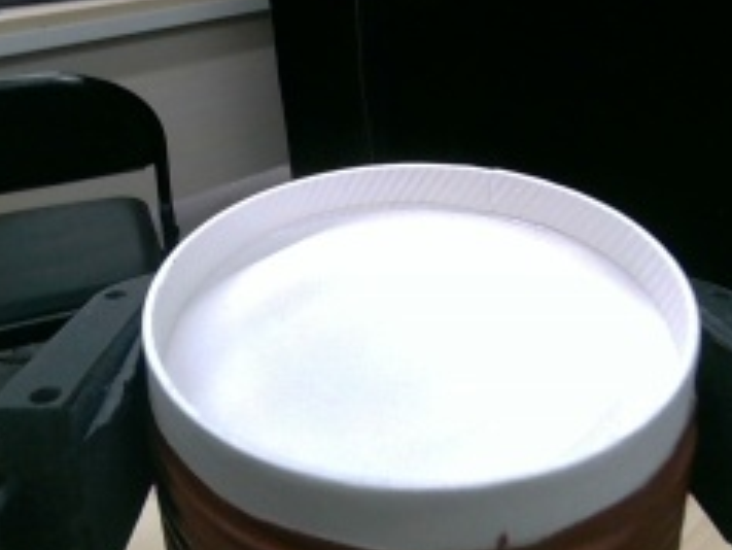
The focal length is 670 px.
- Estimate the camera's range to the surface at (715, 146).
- 95 cm
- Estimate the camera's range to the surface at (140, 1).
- 144 cm
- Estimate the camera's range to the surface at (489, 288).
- 9 cm
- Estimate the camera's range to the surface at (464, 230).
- 11 cm
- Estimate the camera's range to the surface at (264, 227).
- 10 cm
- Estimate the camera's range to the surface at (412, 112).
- 145 cm
